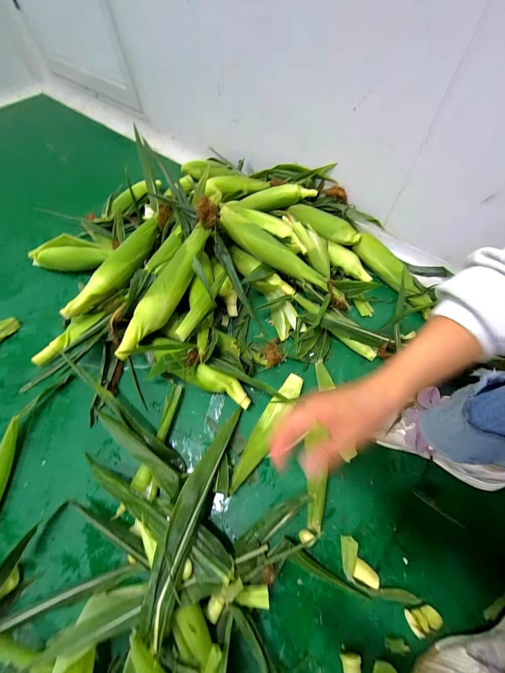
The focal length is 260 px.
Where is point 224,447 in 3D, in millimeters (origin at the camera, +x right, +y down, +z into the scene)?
(-45, 177, 413)

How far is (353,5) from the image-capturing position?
0.373 m

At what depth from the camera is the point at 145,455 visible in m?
0.404

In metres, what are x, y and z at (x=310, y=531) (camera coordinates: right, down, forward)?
(0.085, 0.283, 0.377)

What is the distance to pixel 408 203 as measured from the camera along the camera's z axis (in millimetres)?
567

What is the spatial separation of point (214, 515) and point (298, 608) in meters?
0.159

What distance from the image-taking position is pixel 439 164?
50.8cm

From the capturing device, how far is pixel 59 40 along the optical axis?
103.2cm

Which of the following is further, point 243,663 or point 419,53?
point 419,53

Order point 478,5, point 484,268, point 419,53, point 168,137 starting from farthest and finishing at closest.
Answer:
point 168,137 > point 419,53 > point 478,5 > point 484,268

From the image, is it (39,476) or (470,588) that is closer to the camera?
(470,588)

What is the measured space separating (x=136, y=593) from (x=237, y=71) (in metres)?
0.975

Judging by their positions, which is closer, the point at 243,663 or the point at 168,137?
the point at 243,663

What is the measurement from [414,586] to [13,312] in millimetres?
909

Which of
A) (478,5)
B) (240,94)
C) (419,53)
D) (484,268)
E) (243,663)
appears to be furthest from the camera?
(240,94)

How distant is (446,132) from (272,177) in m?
0.381

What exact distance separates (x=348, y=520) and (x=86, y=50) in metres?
1.640

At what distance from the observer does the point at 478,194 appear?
1.725ft

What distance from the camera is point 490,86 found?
0.414 metres

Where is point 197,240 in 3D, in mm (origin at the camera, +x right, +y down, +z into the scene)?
(-109, -190, 515)

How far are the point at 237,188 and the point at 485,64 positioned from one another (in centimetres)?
50.9

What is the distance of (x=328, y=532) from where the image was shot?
1.250 ft

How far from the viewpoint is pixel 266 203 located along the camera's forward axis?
65.5 centimetres
